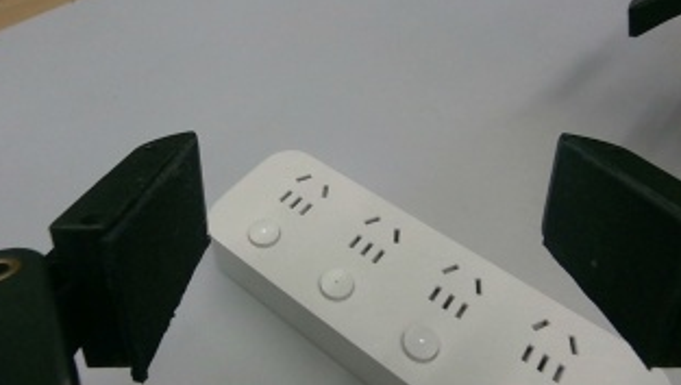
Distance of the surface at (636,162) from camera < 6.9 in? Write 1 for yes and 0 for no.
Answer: 1
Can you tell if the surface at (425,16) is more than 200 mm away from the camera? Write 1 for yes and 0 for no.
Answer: 1
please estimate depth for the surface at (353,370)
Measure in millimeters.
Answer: 207
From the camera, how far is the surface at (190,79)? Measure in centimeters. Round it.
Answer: 34
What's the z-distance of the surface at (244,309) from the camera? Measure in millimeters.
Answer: 230
